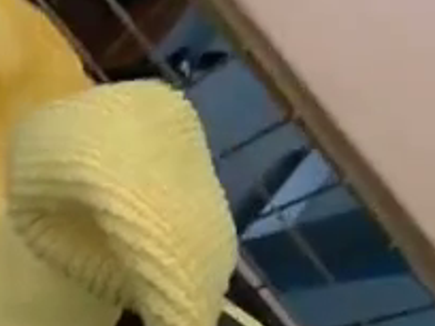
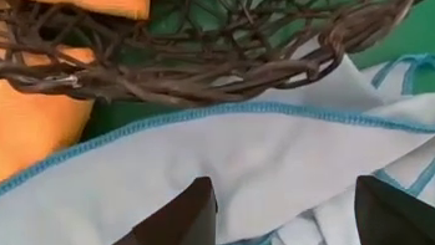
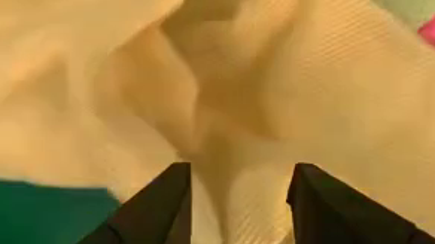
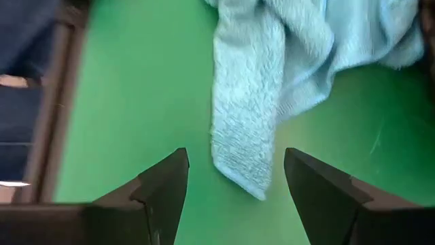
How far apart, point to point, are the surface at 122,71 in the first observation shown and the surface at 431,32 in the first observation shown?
It comes to 23.9 cm.
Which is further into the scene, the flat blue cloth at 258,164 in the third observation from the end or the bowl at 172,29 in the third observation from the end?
I think the bowl.
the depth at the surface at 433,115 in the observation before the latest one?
16.3 cm.
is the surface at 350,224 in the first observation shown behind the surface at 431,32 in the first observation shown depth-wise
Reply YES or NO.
NO
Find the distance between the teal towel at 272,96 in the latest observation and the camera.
It's 15.4 cm away.
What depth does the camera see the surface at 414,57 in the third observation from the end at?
25.9 cm from the camera.
